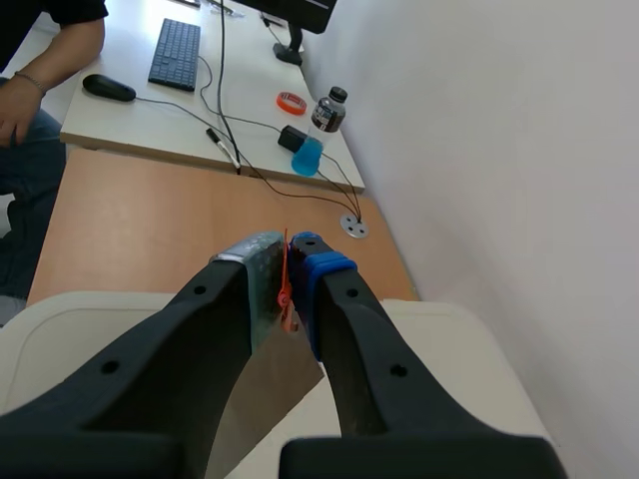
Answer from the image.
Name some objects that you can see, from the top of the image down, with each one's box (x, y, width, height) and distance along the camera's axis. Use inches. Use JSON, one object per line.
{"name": "black keyboard", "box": [149, 19, 52, 73], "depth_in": 41.8}
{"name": "black computer mouse", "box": [83, 74, 54, 28], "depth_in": 32.4}
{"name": "plastic bottle", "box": [292, 87, 55, 90], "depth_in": 33.0}
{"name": "orange tape roll", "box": [277, 92, 30, 24], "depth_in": 45.1}
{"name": "black power adapter", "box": [278, 126, 30, 27], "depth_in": 38.5}

